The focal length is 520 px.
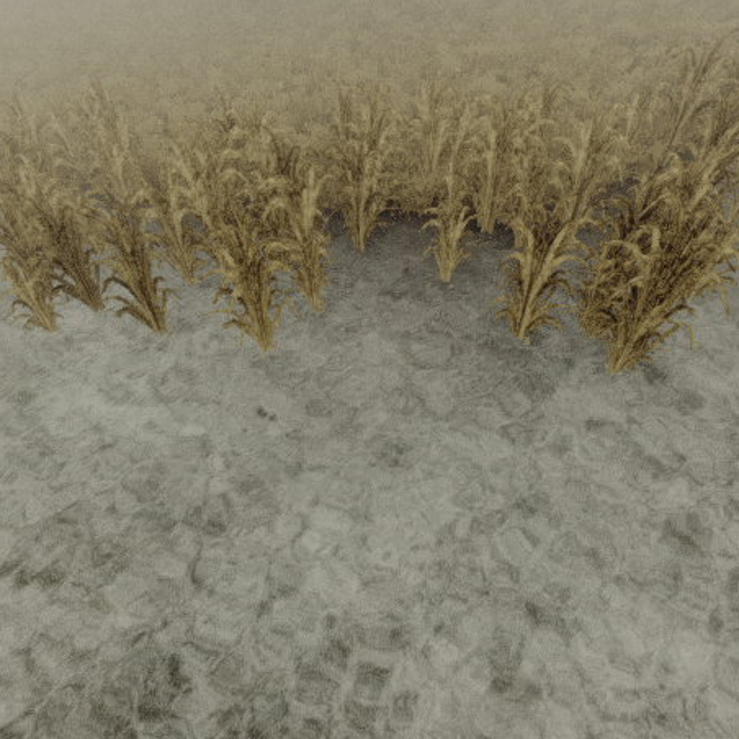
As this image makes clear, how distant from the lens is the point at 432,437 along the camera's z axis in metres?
5.56

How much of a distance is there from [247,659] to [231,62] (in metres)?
14.3

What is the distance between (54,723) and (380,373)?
4208mm

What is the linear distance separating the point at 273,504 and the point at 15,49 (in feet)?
59.0

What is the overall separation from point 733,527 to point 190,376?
549 centimetres

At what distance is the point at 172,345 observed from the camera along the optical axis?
21.2 feet

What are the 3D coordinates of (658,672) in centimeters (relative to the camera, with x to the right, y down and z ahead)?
(204, 216, 425)

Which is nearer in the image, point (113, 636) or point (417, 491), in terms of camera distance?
point (113, 636)

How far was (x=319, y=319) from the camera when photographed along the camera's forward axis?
6743 millimetres

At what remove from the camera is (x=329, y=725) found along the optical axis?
13.0 feet

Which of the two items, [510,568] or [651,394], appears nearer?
[510,568]

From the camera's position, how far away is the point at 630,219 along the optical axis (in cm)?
598

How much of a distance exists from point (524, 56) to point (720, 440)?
1143cm

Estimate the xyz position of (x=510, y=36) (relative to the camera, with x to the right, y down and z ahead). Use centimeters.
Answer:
(360, -861, 1328)

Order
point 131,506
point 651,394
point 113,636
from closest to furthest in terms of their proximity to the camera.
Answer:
point 113,636 < point 131,506 < point 651,394

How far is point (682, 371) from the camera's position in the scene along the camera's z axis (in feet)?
20.1

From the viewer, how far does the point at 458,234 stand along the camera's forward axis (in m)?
6.67

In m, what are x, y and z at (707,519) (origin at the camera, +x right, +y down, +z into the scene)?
(2.88, 1.26, 5.03)

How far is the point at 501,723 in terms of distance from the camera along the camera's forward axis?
400 cm

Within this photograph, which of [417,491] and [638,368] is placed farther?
[638,368]

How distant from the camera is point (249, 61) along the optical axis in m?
13.5

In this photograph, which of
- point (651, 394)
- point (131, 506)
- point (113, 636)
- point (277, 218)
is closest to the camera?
point (113, 636)

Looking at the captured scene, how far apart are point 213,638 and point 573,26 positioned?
1682 cm
